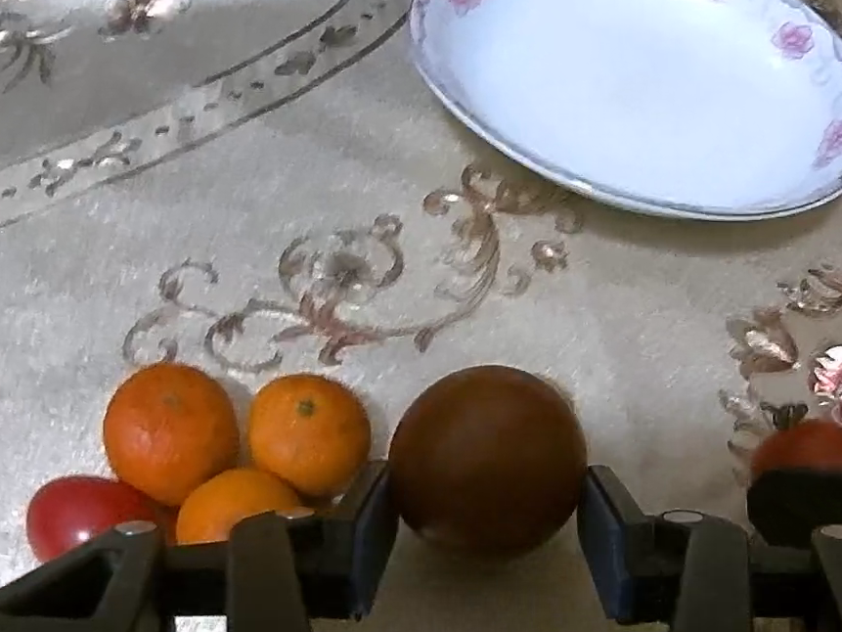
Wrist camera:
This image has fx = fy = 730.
1. From the camera's angle, does the red tomato at (77, 508) head right if it's pushed away from the round brown fruit at (490, 445)?
no
2. On which side should I place a label so it stays clear of the red tomato at (77, 508), left or right?
right
